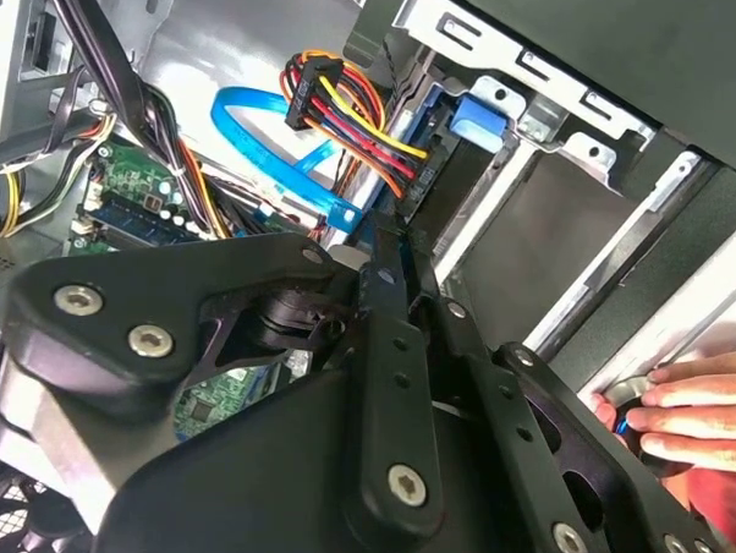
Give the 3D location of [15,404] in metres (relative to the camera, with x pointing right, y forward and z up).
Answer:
(-0.050, 0.068, -0.018)

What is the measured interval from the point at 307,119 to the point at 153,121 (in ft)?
0.364

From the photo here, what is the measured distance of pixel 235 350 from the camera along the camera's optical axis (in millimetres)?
102

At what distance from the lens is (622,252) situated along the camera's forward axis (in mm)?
160

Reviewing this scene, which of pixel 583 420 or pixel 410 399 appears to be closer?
pixel 410 399

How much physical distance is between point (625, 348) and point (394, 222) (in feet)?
0.307

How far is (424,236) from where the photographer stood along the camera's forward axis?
157 millimetres

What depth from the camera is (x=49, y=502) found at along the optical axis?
1.057 feet

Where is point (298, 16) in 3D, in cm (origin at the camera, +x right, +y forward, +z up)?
(-4.1, 28.1, 15.2)

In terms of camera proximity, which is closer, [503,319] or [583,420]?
[583,420]

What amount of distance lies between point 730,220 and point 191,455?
0.536ft

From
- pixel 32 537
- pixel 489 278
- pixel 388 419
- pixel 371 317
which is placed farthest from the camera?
pixel 32 537

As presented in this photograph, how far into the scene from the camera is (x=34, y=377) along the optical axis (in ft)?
0.212

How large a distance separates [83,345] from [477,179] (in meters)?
0.134

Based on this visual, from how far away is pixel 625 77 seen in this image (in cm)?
13.2

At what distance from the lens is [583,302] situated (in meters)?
0.169

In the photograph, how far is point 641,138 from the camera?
0.475 feet

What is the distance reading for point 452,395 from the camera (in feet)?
0.335

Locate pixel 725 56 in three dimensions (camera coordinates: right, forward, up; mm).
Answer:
(95, 129, 58)

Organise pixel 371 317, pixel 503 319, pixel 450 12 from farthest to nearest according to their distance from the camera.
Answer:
pixel 503 319 → pixel 450 12 → pixel 371 317

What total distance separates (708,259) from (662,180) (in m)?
0.031

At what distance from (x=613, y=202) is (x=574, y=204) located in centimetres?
4.1

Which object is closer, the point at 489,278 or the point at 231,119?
the point at 231,119
